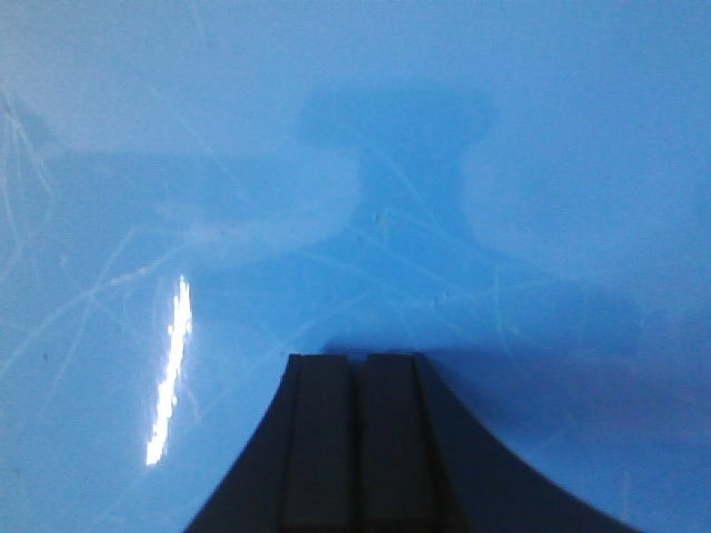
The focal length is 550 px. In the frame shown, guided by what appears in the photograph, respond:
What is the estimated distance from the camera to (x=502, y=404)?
120 millimetres

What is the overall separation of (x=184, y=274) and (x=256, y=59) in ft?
0.156

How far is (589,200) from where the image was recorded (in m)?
0.111

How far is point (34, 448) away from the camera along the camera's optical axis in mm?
126

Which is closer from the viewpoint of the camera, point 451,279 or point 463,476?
point 463,476

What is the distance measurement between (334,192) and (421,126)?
0.072ft

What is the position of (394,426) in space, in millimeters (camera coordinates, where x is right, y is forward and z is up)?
(6, 87, -29)

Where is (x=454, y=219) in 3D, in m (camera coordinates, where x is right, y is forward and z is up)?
(0.021, 0.113, 0.006)

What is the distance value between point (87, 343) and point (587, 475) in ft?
0.373

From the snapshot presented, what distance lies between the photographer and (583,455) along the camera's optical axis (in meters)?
0.121

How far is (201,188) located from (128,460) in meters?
0.065

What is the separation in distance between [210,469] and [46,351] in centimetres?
4.5

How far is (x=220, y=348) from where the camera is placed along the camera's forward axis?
0.120 metres

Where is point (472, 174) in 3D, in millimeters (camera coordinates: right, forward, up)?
(24, 112, 15)

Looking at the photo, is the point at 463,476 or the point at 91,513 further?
the point at 91,513

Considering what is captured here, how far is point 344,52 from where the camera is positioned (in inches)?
4.26

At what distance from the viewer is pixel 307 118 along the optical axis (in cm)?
11.1

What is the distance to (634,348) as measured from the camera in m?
0.115

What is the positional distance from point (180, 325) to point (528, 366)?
2.98 inches

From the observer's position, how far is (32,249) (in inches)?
4.60
